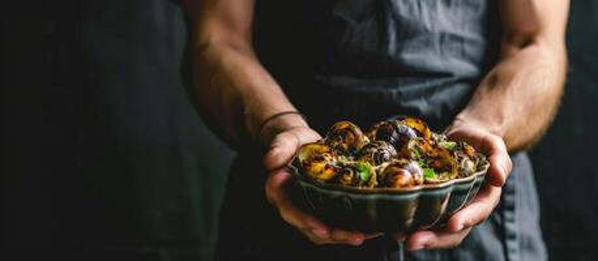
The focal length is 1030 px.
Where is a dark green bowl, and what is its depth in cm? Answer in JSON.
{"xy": [384, 204], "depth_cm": 101.4}
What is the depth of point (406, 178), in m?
1.00
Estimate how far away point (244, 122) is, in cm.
135.4
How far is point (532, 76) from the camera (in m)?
1.36
